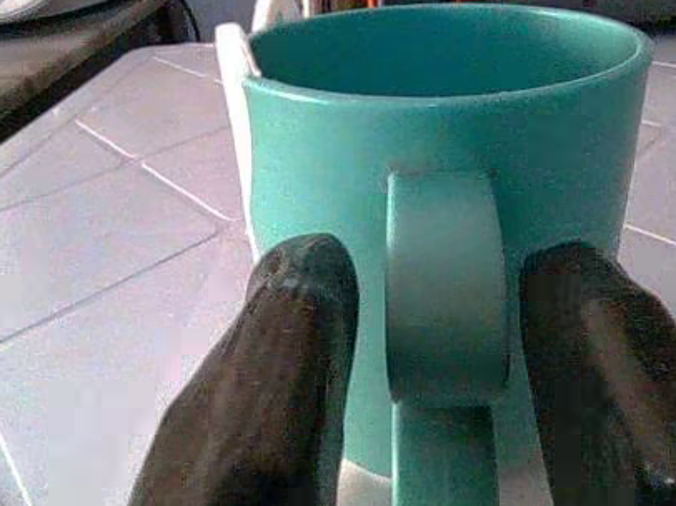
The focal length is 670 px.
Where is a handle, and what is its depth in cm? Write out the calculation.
Location: (447, 327)
Edges: (387, 357), (506, 354)
Span in the image = sqrt((506 - 387)**2 + (357 - 354)**2) = 119 px
Actual span ~ 1.5 cm
Distance = focal length * actual span / span in the image = 670 * 1.5 / 119 = 8.4 cm
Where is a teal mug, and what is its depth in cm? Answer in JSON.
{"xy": [458, 138], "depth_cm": 10.5}
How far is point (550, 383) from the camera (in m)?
0.081
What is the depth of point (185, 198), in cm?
30.5
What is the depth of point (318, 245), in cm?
9.8
